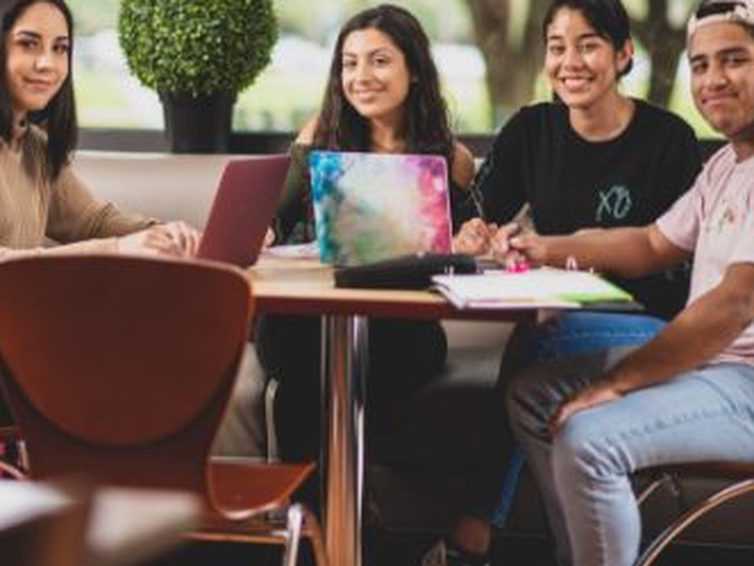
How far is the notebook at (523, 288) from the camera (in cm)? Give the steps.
Endpoints: (433, 288), (622, 289)
Physical size ≈ 28.7 cm
Apparent size = sqrt((622 - 433)^2 + (289 - 288)^2) = 189 px
Focal length ≈ 1560 px
Depth = focal length * physical size / apparent size = 1560 * 28.7 / 189 = 236.9 cm
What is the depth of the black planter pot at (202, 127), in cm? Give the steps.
Endpoints: (160, 101), (236, 101)
Physical size ≈ 21.8 cm
Apparent size = 236 - 160 = 76 px
Depth = focal length * physical size / apparent size = 1560 * 21.8 / 76 = 447.5 cm
